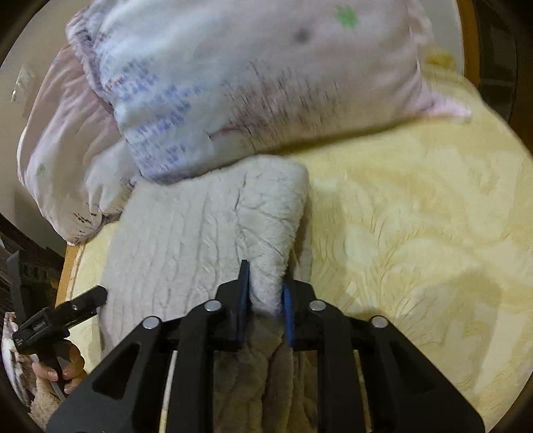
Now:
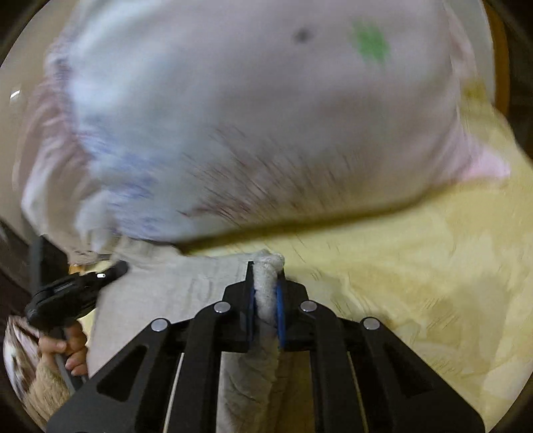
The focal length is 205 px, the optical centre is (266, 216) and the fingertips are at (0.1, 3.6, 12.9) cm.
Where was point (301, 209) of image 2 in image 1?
[305, 124]
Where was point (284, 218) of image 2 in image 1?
[292, 134]
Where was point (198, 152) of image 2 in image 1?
[235, 79]
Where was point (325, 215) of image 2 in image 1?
[323, 134]
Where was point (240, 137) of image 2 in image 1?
[267, 68]
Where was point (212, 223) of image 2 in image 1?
[232, 144]
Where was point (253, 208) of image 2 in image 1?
[270, 124]
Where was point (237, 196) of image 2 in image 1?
[260, 113]
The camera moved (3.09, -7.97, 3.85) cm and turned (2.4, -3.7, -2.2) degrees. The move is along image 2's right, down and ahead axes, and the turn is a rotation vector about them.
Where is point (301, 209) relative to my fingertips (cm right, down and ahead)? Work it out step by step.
Match in image 1: (305, 124)
Lens distortion: too large to triangulate
Depth by eye: about 15.9 cm
Right of the camera = (x - centre x) * depth / focal length = (301 - 266) * 15.9 / 205 = 2.7 cm
Down from the camera = (y - centre y) * depth / focal length = (209 - 216) * 15.9 / 205 = -0.5 cm
From the fingertips = (right, down, depth) - fingertips = (2.7, -0.5, 15.9) - (0.1, 3.6, 12.9) = (2.6, -4.1, 3.0) cm
Would the fingertips close on that exact spot? no
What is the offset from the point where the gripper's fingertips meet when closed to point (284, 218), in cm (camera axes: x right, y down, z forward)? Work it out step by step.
Match in image 1: (292, 134)
Lens distortion: too large to triangulate
Depth by eye: about 17.2 cm
Right of the camera = (x - centre x) * depth / focal length = (284 - 266) * 17.2 / 205 = 1.5 cm
Down from the camera = (y - centre y) * depth / focal length = (218 - 216) * 17.2 / 205 = 0.2 cm
From the fingertips = (right, down, depth) - fingertips = (1.5, 0.2, 17.2) - (0.1, 3.6, 12.9) = (1.4, -3.4, 4.3) cm
Would the fingertips close on that exact spot? no
